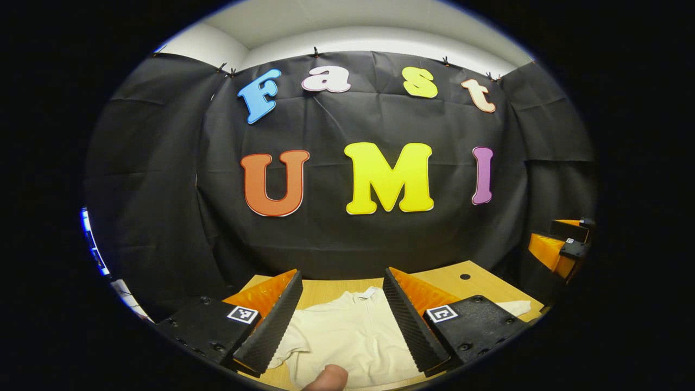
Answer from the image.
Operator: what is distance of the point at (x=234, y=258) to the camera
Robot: 689 mm
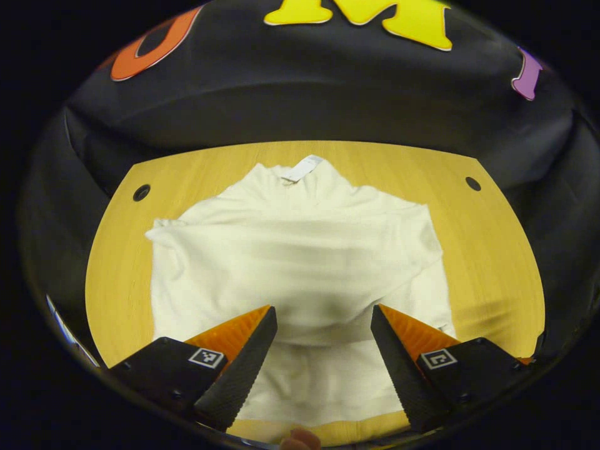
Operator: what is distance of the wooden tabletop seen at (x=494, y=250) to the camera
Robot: 266 mm
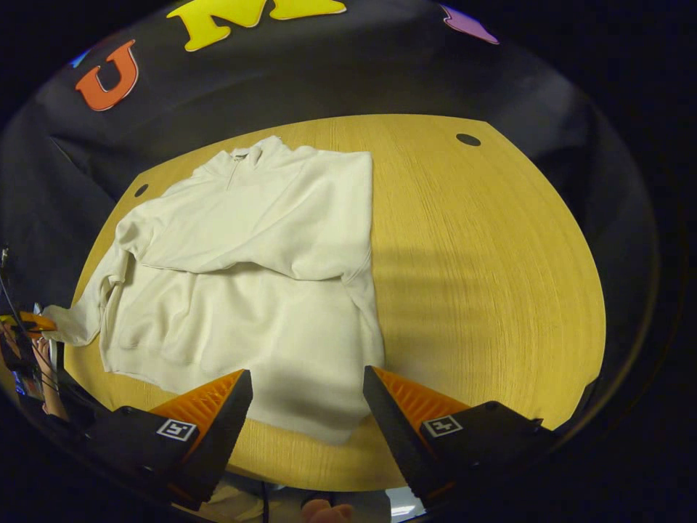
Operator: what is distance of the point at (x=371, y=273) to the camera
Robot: 244 mm
